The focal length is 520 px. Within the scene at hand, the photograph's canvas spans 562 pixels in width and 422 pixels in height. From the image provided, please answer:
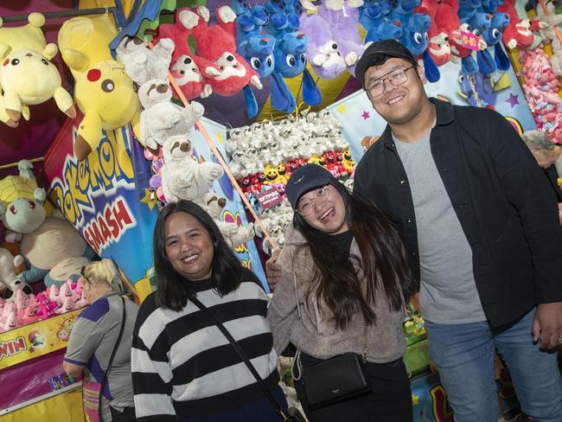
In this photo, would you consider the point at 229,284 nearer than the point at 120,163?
Yes

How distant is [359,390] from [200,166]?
130 centimetres

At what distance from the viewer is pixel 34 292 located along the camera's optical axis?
5215 millimetres

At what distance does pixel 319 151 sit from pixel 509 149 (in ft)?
8.80

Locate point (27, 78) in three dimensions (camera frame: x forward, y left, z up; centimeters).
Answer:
(254, 125, 65)

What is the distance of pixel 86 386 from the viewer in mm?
2486

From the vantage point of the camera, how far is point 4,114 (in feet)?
8.43

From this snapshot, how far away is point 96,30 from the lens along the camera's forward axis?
2713 mm

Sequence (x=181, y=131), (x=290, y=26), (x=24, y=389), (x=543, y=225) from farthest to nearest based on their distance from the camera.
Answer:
(x=24, y=389) > (x=290, y=26) > (x=181, y=131) > (x=543, y=225)

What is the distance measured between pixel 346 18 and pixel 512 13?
70.0 inches

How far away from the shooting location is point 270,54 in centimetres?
302

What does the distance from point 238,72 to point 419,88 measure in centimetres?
142

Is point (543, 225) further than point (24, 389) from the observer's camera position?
No

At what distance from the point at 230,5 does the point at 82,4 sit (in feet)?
2.90

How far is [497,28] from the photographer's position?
163 inches

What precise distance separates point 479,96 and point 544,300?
3583mm

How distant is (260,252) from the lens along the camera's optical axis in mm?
4051

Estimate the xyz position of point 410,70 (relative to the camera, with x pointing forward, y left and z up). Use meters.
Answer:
(1.64, -0.41, 0.45)

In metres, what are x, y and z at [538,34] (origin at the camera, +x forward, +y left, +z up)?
(4.64, -2.30, 1.58)

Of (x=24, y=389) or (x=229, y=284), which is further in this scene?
(x=24, y=389)

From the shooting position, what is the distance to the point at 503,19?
4086 mm

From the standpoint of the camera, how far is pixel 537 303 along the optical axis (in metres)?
1.60

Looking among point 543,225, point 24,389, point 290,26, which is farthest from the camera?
point 24,389
